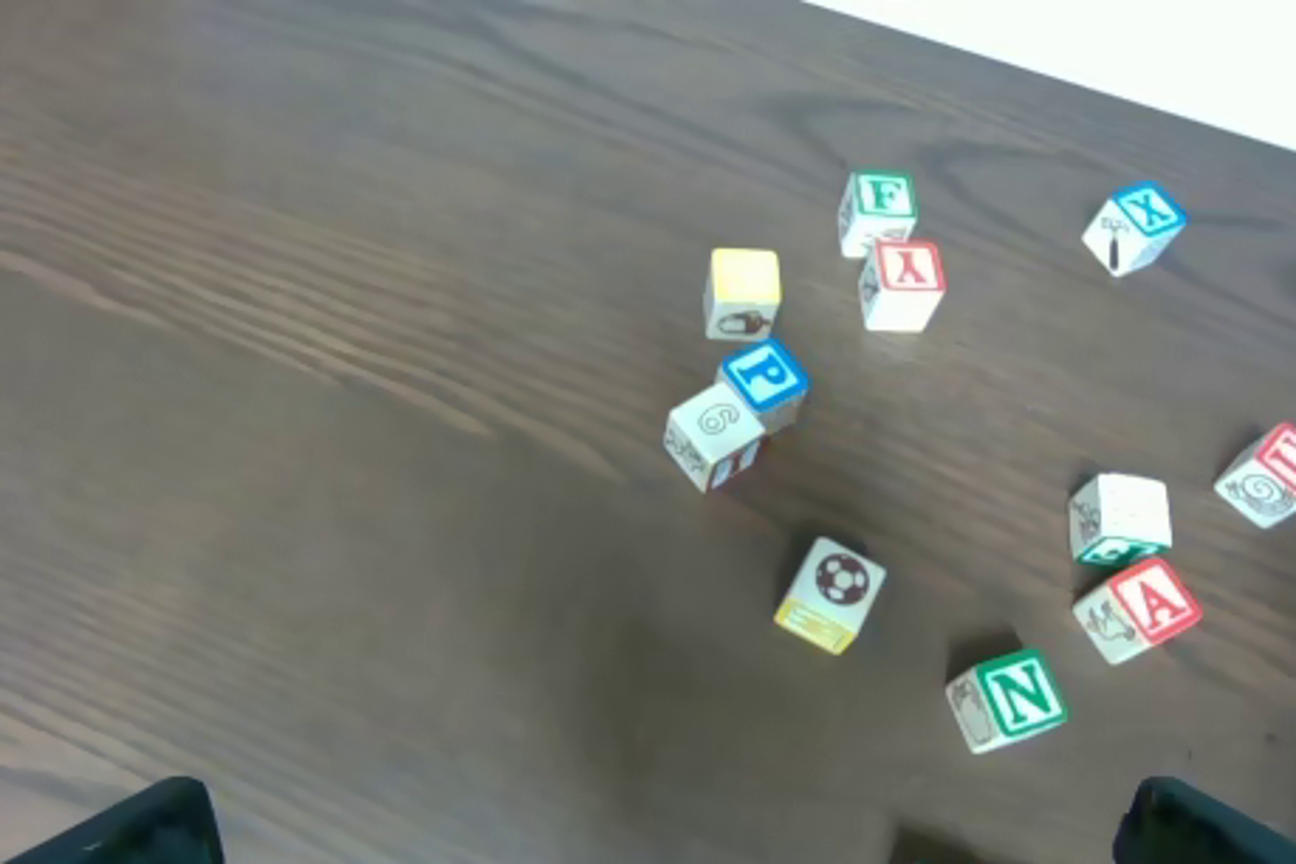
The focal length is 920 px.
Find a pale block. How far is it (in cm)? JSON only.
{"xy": [715, 427], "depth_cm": 38.1}
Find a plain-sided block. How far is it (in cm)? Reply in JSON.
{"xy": [1116, 506], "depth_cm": 38.2}
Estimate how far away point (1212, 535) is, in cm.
41.7
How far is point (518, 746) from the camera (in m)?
0.348
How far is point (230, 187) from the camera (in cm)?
45.3
